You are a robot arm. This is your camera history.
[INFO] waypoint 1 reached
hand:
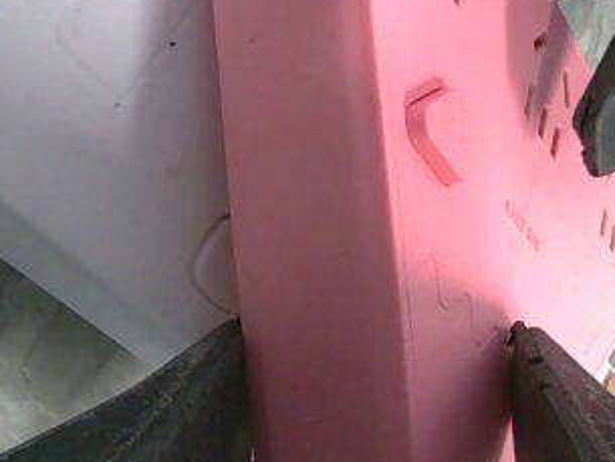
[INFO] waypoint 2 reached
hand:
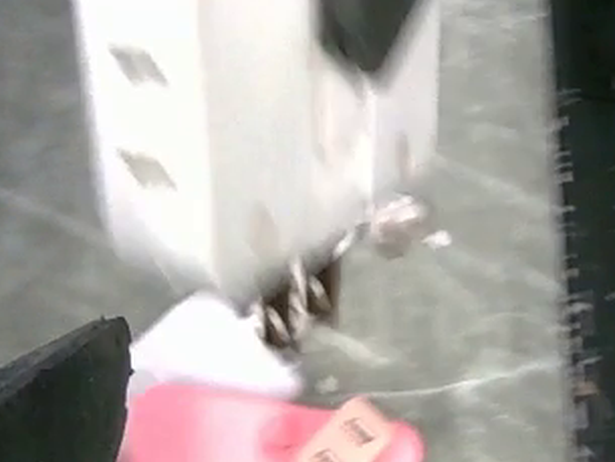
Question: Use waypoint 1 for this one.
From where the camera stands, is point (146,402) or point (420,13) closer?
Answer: point (146,402)

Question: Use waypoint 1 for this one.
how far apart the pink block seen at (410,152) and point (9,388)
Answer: 88 mm

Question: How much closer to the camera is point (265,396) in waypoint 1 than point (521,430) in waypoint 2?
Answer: 332 mm

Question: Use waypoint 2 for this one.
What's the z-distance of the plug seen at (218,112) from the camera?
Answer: 100 mm

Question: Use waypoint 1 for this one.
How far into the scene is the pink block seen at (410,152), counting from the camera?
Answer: 126 mm

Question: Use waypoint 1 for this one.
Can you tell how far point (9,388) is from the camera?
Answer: 165 mm

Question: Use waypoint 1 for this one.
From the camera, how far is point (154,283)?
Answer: 145 mm

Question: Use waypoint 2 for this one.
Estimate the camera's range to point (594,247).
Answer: 503 mm

